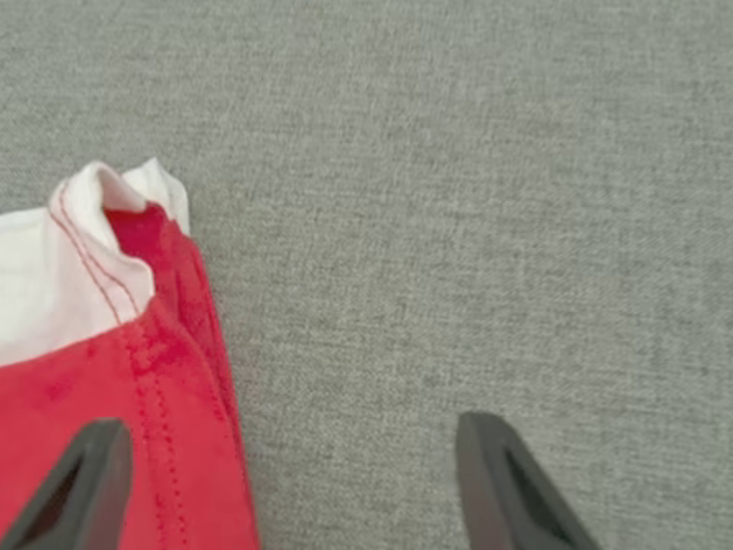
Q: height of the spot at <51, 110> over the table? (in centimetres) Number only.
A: 0.0
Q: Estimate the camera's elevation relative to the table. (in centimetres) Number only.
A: 14.8
